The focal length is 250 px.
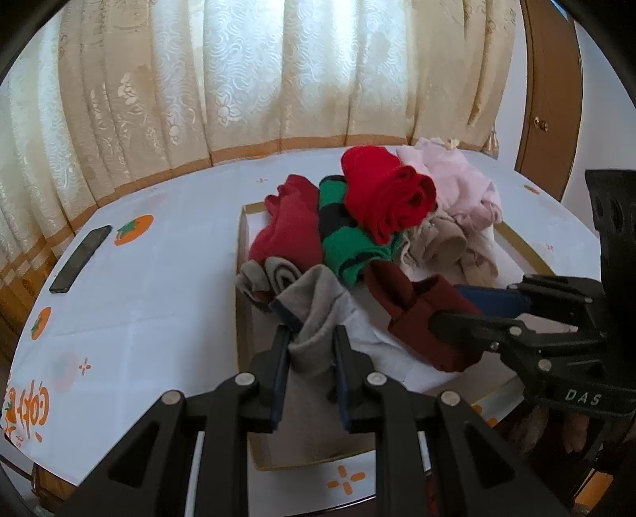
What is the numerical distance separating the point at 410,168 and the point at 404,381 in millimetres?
144

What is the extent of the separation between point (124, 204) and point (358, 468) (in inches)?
23.26

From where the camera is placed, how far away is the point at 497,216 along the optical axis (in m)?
0.176

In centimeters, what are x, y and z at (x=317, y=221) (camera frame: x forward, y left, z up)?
(20.3, -0.5, 4.2)

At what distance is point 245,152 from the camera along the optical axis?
481 millimetres

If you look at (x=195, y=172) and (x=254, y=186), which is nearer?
(x=254, y=186)

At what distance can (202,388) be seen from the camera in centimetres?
14.3

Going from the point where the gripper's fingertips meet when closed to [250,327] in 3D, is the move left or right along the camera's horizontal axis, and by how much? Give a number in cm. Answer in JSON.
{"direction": "left", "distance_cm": 4.4}

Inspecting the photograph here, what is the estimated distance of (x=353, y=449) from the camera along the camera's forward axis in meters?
0.109

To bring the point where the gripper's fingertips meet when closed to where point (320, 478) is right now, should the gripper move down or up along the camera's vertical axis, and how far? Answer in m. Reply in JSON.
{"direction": "down", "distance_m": 0.080}

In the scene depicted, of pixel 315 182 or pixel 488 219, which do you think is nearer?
pixel 488 219

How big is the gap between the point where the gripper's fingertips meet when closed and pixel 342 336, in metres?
0.030

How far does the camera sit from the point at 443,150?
8.68 inches

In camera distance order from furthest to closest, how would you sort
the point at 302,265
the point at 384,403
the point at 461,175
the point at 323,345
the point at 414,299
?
1. the point at 461,175
2. the point at 302,265
3. the point at 414,299
4. the point at 323,345
5. the point at 384,403

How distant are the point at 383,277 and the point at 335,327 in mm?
57

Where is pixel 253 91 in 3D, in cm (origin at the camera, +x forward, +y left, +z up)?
(38.2, 11.5, 36.4)

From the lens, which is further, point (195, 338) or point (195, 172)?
point (195, 172)

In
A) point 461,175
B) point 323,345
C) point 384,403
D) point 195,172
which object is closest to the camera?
point 384,403

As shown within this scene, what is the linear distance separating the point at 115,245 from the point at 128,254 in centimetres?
5.9

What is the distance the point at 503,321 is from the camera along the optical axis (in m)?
0.092

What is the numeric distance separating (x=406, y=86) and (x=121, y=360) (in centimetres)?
70.8

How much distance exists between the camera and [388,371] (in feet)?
0.428

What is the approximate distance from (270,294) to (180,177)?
469mm

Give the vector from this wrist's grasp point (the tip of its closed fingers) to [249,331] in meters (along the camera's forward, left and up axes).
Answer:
(0.038, 0.044, -0.008)

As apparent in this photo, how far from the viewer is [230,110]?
0.399 meters

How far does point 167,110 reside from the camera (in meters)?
0.345

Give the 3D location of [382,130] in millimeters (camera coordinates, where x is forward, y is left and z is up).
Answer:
(510, -177, 349)
